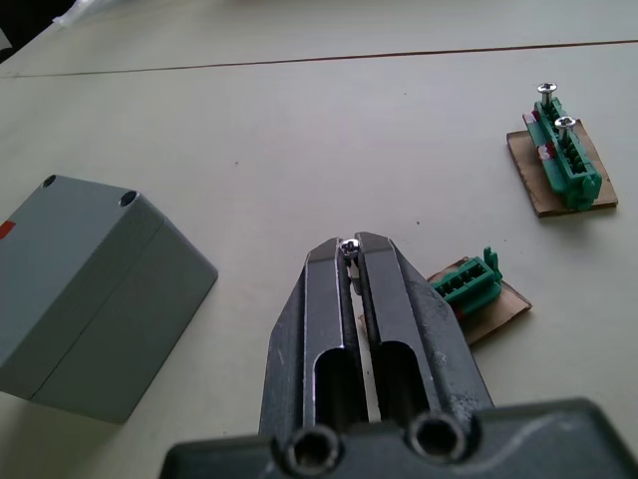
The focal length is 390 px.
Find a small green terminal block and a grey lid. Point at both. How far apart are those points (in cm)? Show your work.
Small green terminal block: at (469, 288), depth ~ 11.9 cm
Grey lid: at (72, 246), depth ~ 12.5 cm
Gap across the image ~ 12.6 cm
Depth gap = 12.5 - 11.9 = 0.6 cm
Straight-line distance = sqrt(gap across the image**2 + depth gap**2) = sqrt(12.6**2 + 0.6**2) = 12.6 cm
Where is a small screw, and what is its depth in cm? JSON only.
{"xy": [545, 89], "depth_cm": 14.9}
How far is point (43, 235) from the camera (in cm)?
13.4
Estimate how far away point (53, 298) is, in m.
0.113
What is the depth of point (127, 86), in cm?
33.1
